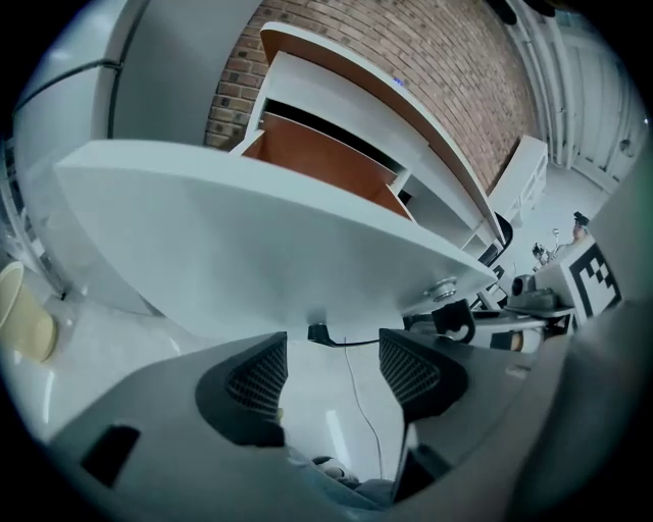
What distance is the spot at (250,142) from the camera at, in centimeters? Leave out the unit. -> 15.7
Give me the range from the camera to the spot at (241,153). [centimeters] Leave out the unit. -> 13.1
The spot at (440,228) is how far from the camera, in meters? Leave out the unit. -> 0.685
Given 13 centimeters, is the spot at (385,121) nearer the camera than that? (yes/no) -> No.
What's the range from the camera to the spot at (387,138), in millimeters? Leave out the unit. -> 234
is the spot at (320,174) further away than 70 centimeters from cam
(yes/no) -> No.
